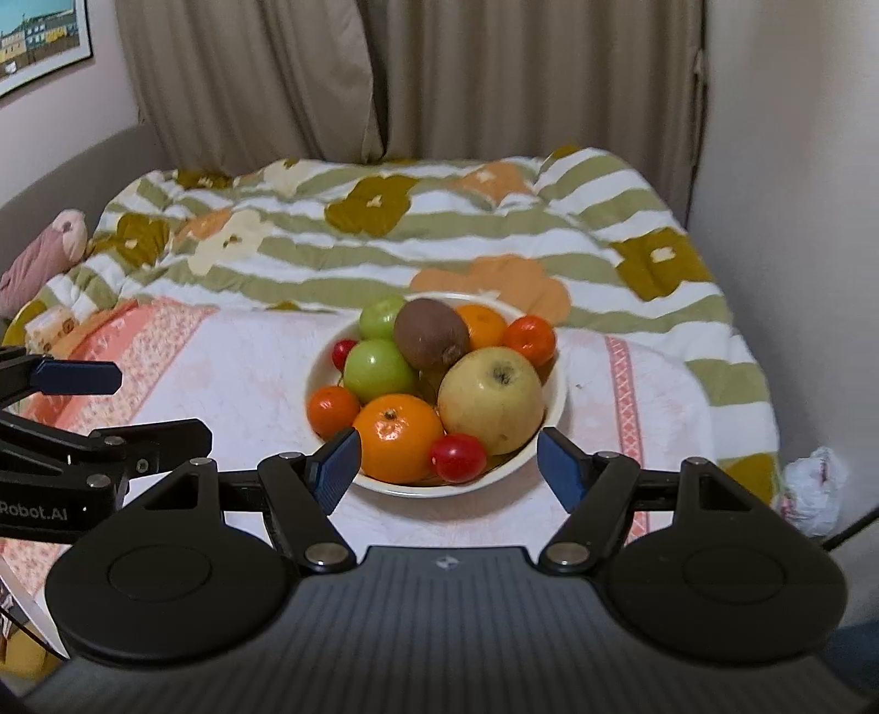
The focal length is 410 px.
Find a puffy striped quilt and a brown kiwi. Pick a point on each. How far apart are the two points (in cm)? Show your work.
Puffy striped quilt: at (294, 234), depth ≈ 94.5 cm
Brown kiwi: at (432, 335), depth ≈ 27.5 cm
Difference across the image ≈ 44.6 cm
Depth difference = 94.5 − 27.5 = 67.0 cm
Distance = √(difference across the image² + depth difference²) = √(44.6² + 67.0²) = 80.5 cm
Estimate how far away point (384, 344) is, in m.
0.298
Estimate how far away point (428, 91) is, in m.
1.141
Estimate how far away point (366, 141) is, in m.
1.156
